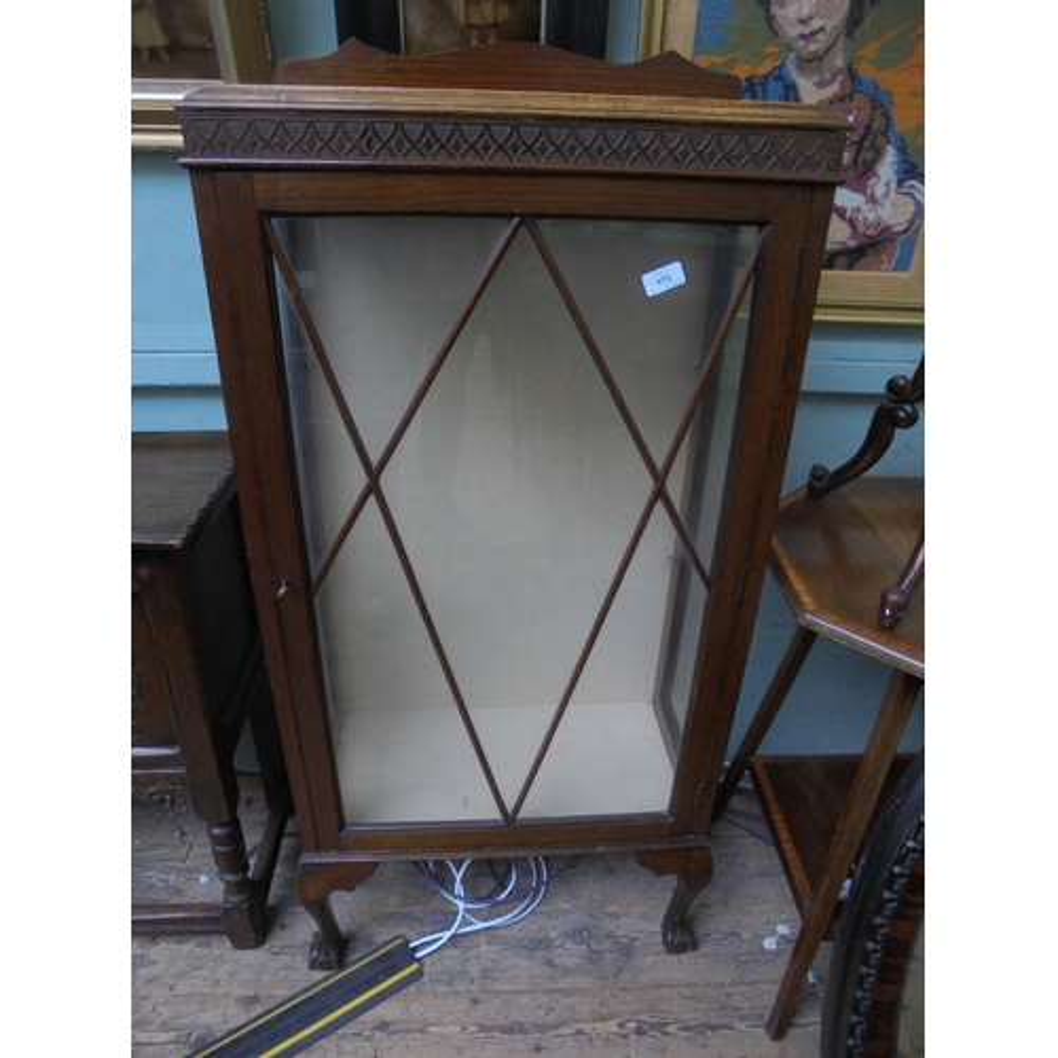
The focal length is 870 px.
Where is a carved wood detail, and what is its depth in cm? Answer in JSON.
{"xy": [506, 142], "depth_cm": 81.1}
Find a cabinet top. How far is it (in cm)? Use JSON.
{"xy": [508, 117], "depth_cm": 80.1}
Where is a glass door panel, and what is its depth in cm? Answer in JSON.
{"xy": [511, 498], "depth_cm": 103.6}
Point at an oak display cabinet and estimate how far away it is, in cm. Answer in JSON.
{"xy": [504, 436], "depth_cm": 99.9}
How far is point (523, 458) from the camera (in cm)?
101.5
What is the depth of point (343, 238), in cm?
87.8
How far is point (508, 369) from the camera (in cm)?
96.1
